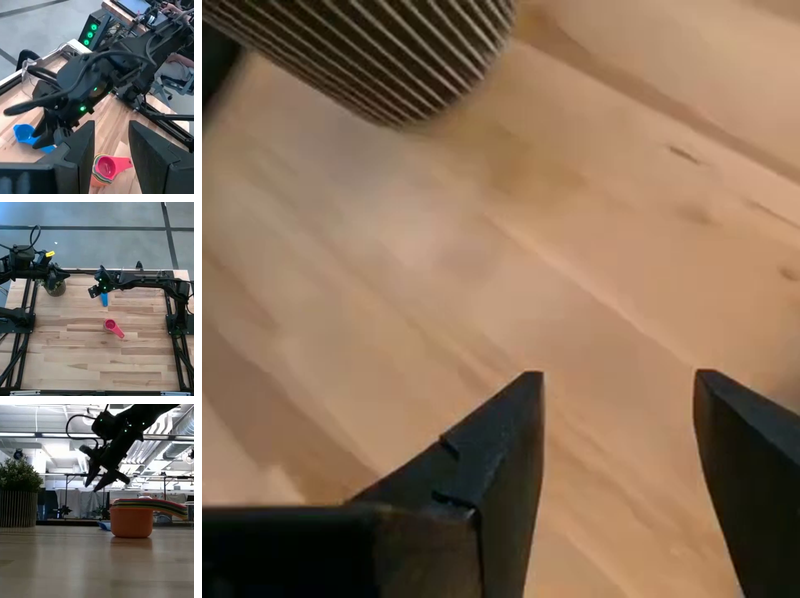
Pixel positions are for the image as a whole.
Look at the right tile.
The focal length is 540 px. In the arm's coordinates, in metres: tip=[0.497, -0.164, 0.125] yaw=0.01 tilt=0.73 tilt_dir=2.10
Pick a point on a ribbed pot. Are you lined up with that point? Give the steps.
Ribbed pot: pixel (365, 48)
Going straight down, the gripper lands at: (722, 417)
Gap right in the picture ≈ -0.136 m
Gap up in the picture ≈ 0.162 m
Picture right, in the arm's axes = (cos(yaw), sin(yaw)) = (cos(0.01), sin(0.01)) = (1.000, 0.010)
Picture up, in the arm's axes = (-sin(yaw), cos(yaw)) = (-0.010, 1.000)
Move = gap right × picture right + gap up × picture up = -0.136 × (1.000, 0.010) + 0.162 × (-0.010, 1.000) = (-0.138, 0.161) m
Goal = tip + move = (0.497, -0.164) + (-0.138, 0.161) = (0.359, -0.003) m
Distance to move = √((-0.138)² + 0.161²) = 0.212 m
Lined up (within 0.02 m)? 0.212 ≥ 0.02, so no
